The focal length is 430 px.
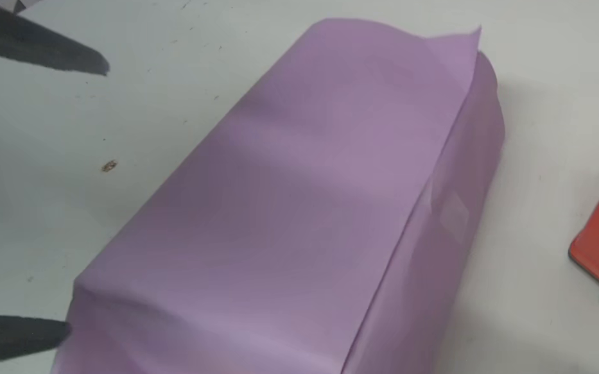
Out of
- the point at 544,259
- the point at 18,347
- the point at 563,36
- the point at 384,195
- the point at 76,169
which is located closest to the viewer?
the point at 18,347

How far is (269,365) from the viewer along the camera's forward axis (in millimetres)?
177

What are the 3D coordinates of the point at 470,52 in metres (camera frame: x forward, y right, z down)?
(0.245, 0.104, -0.077)

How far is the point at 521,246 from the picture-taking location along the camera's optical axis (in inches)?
9.15

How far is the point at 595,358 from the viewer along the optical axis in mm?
186

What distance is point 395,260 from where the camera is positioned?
17.6cm

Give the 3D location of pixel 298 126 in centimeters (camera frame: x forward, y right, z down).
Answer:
(23.7, 0.2, -3.0)

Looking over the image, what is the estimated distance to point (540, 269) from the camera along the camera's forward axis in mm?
221

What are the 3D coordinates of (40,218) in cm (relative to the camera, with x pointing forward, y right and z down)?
(37.8, -18.4, 2.2)

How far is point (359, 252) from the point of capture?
181 millimetres

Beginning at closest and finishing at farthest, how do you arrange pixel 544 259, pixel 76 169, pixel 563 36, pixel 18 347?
pixel 18 347 < pixel 544 259 < pixel 563 36 < pixel 76 169

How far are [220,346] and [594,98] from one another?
0.296 metres

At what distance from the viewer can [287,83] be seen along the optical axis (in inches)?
10.34

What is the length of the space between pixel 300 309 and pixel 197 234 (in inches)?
2.50

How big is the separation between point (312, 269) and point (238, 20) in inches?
15.22

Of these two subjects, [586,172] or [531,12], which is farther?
[531,12]

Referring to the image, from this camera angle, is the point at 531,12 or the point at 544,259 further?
the point at 531,12

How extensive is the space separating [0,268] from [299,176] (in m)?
0.252

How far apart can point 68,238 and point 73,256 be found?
1.9 centimetres

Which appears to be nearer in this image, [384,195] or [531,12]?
[384,195]

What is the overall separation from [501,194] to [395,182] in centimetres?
10.1

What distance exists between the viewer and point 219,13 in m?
0.524

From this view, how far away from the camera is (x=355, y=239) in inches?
7.28
